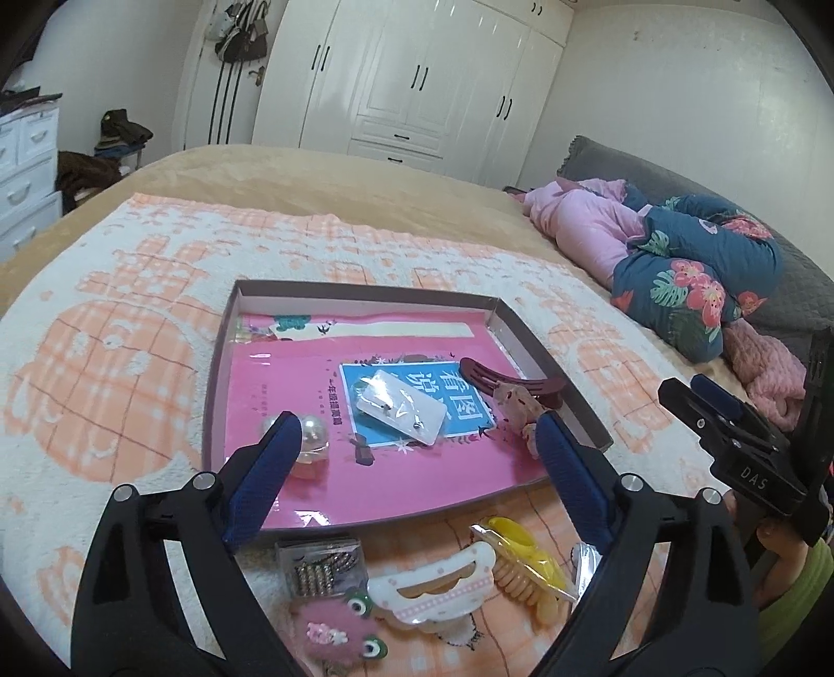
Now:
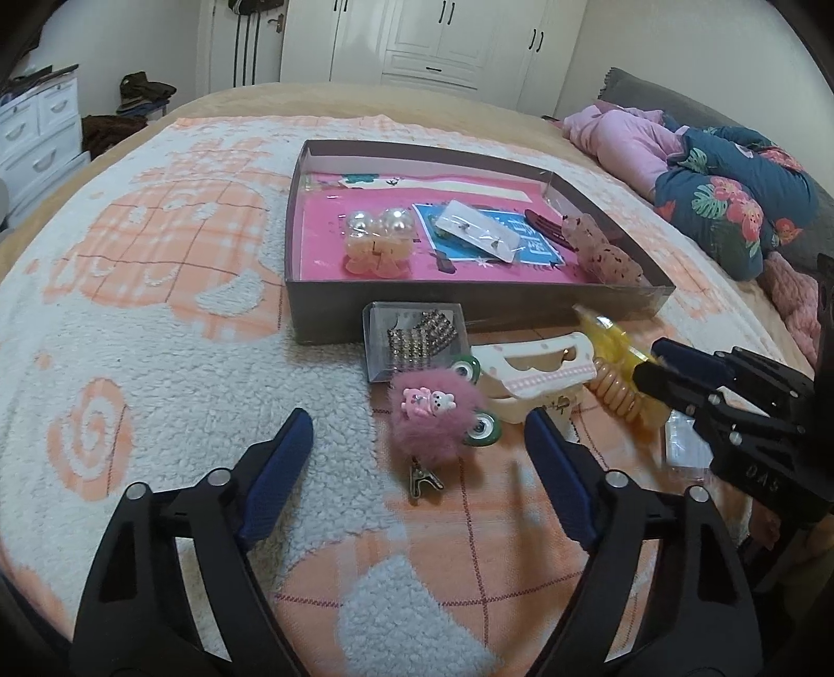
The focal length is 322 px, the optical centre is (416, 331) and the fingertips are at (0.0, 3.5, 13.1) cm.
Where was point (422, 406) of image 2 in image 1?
[321, 639]
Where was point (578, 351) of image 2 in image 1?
[477, 566]
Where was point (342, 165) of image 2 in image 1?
[274, 306]
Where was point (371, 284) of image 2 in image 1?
[276, 530]
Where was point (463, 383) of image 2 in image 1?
[356, 619]
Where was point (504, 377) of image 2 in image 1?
[395, 607]
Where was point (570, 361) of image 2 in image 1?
[466, 577]
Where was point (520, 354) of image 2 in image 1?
[413, 583]
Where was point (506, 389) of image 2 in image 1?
[396, 617]
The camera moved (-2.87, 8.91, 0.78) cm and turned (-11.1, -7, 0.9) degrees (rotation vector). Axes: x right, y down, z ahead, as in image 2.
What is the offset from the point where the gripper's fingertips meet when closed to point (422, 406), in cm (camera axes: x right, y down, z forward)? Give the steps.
Same point in image 1: (321, 639)
Lens distortion: too large to triangulate
Estimated depth ≈ 10.6 cm
Right of the camera = (x - centre x) * depth / focal length = (422 - 416) * 10.6 / 322 = 0.2 cm
Down from the camera = (y - centre y) * depth / focal length = (406 - 331) * 10.6 / 322 = 2.5 cm
From the fingertips = (right, down, depth) - fingertips = (0.2, 2.5, 10.6) - (0.0, 3.5, 13.1) = (0.2, -1.0, -2.5) cm
If I closed now, would that point be between the fingertips? maybe
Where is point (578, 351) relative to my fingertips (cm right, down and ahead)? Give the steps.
Same point in image 1: (477, 566)
Lens distortion: too large to triangulate
Estimated depth ≈ 14.8 cm
Right of the camera ≈ 8.2 cm
Down from the camera ≈ 1.0 cm
From the fingertips = (right, down, depth) - fingertips = (8.2, 1.0, 14.8) - (0.0, 3.5, 13.1) = (8.2, -2.5, 1.7) cm
If I closed now, would that point be between the fingertips? no
